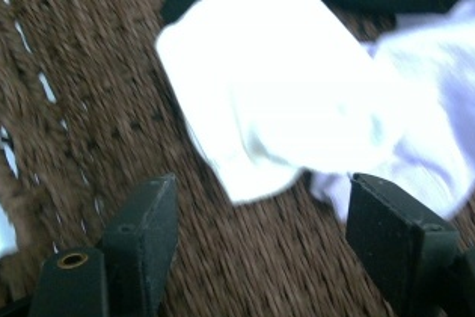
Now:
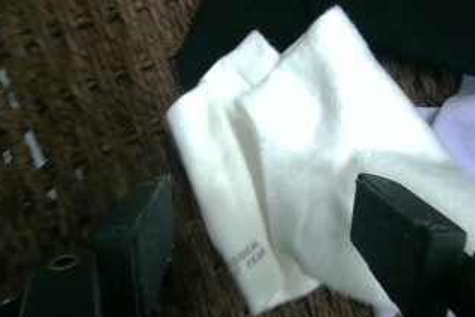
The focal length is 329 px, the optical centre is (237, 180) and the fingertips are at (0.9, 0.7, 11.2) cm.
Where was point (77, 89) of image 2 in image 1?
[82, 37]
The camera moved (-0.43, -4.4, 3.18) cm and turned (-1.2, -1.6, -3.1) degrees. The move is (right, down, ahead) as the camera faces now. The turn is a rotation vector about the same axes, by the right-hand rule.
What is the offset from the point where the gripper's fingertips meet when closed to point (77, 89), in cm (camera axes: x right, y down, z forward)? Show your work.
Match in image 1: (82, 37)
Lens distortion: small
Corrected for the turn = (82, 37) rotated by (1.2, 1.6, 3.1) degrees = (100, 23)
Shift in y = 23 − 89 = -66 px
Pixels from centre = 23 − 180 = -157 px
Depth = (focal length × move down − pixels from centre × move ahead) / shift = (329 × (-4.4) − (-157) × 3.18) / (-66) = (-1447.6 − (-499.26)) / (-66) = -948.34 / (-66) = 14.4 cm
Right of the camera = (x − centre x) × depth / focal length = (77 − 237) × 14.4 / 329 = -7.0 cm
Down from the camera = (y − centre y) × depth / focal length = (89 − 180) × 14.4 / 329 = -4.0 cm
From the fingertips = (right, down, depth) − fingertips = (-7.0, -4.0, 14.4) − (0.9, 0.7, 11.2) = (-7.9, -4.7, 3.2) cm
Is that point where the fingertips would close? no
